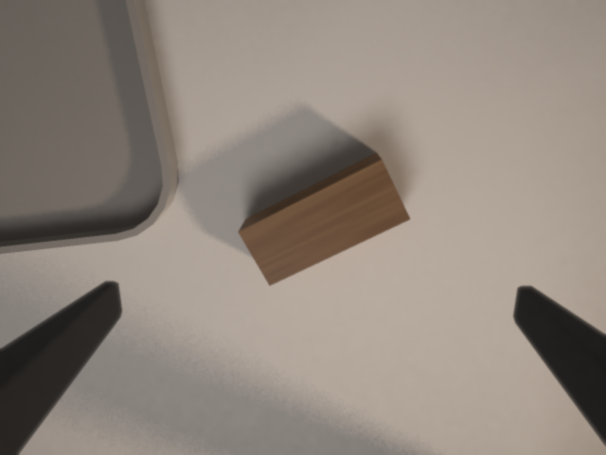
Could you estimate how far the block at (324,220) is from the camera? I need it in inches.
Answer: 8 in.
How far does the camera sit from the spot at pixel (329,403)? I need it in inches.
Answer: 10 in.
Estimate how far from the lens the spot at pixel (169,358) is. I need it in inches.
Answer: 10 in.
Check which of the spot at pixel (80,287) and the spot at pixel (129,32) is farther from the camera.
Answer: The spot at pixel (80,287).
